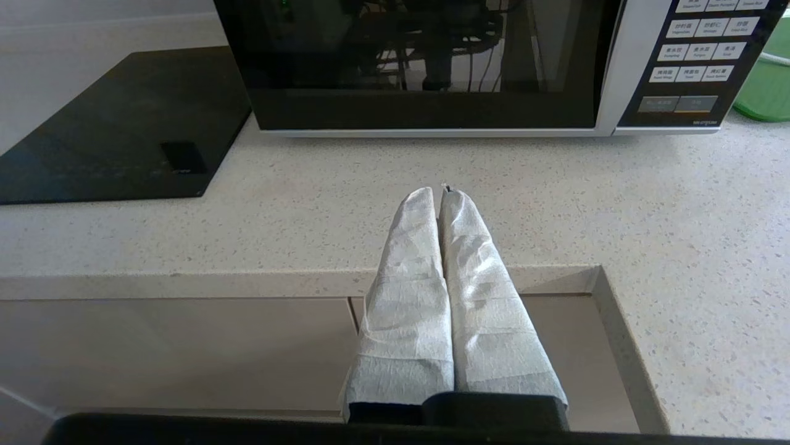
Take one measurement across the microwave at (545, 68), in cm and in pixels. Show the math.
Actual span ≈ 50.4 cm
Opposite edges: (239, 68), (750, 68)
Span in pixels = 750 − 239 = 511 px
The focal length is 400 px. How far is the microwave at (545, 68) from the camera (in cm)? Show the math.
Distance = focal length × actual span ÷ span in pixels = 400 × 50.4 ÷ 511 = 39.5 cm
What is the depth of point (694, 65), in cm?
36.7
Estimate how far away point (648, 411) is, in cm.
27.2
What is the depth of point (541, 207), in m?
0.39
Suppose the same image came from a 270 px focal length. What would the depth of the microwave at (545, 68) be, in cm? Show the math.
Distance = focal length × actual span ÷ span in pixels = 270 × 50.4 ÷ 511 = 26.6 cm
